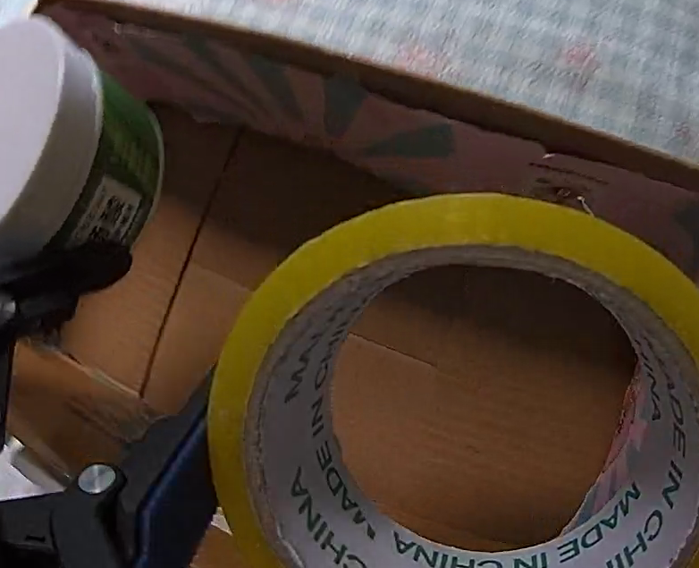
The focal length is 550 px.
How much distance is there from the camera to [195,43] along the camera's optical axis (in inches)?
7.59

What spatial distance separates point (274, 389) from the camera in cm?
9.8

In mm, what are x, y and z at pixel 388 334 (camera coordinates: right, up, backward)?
(17, -23, -247)

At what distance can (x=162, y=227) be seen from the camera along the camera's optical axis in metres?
0.28

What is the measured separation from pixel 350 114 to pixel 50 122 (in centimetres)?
11.0

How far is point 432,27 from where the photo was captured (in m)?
0.26

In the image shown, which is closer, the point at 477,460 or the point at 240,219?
the point at 477,460

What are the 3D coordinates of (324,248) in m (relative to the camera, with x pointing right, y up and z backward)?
(-0.004, 0.006, -0.086)

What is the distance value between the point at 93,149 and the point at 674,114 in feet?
0.80

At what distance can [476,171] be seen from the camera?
0.604 ft

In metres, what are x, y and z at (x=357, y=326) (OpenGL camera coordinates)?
(0.004, -0.020, -0.252)

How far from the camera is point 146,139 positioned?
158mm

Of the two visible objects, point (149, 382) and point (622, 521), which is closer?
point (622, 521)

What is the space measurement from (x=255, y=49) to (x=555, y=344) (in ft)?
0.56

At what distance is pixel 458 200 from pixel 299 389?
5.1cm

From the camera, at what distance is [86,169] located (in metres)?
0.13

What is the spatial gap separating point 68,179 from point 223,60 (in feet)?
0.32

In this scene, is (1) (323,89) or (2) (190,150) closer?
(1) (323,89)

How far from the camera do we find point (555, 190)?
0.581 feet

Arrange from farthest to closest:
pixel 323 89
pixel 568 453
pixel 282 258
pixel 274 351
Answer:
pixel 282 258 → pixel 568 453 → pixel 323 89 → pixel 274 351

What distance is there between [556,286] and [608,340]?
0.110 ft

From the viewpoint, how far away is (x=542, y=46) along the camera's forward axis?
0.24 metres

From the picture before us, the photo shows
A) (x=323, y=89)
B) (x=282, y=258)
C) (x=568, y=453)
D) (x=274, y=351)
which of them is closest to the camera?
(x=274, y=351)
